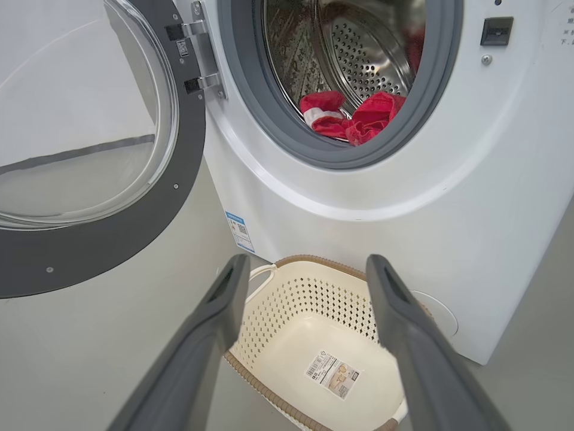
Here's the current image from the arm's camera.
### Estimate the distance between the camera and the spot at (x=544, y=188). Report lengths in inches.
About 10.2 in.

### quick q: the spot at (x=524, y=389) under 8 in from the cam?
No.

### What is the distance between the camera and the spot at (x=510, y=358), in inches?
About 17.4 in.

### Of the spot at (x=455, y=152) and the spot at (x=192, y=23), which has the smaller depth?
The spot at (x=455, y=152).

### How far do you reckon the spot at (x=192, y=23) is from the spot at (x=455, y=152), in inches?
About 16.3 in.

